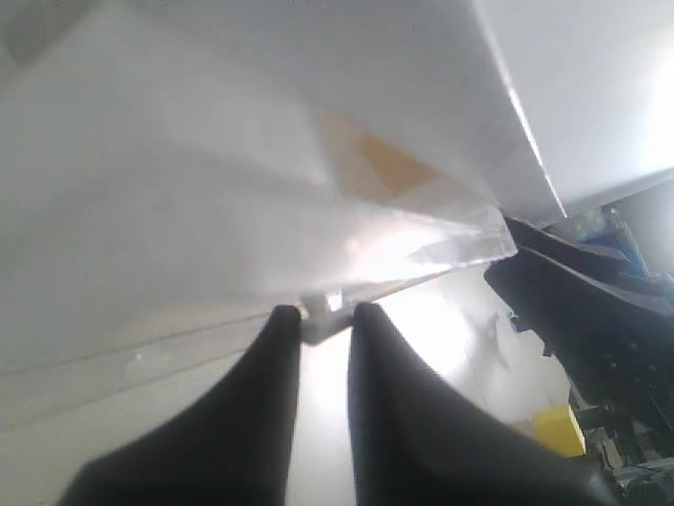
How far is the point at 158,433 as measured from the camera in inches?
2.57

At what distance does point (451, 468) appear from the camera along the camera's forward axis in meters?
0.056

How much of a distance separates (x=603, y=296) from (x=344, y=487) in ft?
0.920

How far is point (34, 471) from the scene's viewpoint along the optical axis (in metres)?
0.228

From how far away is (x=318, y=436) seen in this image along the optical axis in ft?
1.352

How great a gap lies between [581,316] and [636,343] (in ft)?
0.075

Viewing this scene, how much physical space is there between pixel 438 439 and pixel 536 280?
182mm

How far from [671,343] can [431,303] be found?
565 millimetres

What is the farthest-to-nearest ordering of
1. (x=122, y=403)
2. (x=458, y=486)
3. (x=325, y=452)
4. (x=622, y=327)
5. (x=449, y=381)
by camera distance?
(x=449, y=381) > (x=325, y=452) > (x=122, y=403) > (x=622, y=327) > (x=458, y=486)

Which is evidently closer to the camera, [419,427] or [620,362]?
[419,427]

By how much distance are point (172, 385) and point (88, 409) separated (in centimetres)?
5.4

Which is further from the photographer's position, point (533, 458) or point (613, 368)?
point (613, 368)

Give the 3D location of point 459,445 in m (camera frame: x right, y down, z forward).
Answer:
(0.015, 0.026, 0.063)

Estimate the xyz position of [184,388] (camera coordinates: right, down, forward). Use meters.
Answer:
(-0.091, 0.095, 0.314)

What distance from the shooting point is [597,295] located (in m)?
0.222

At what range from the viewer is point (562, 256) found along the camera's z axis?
0.865 feet

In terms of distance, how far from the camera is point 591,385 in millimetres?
226

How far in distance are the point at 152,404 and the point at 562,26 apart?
0.553 meters

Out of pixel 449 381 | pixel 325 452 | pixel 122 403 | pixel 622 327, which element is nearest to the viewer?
pixel 622 327

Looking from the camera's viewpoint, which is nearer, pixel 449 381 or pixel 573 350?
pixel 573 350

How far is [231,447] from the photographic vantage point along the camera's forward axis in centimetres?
6.2

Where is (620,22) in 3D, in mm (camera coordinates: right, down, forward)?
(329, -239, 604)

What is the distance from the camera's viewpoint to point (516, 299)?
235 mm
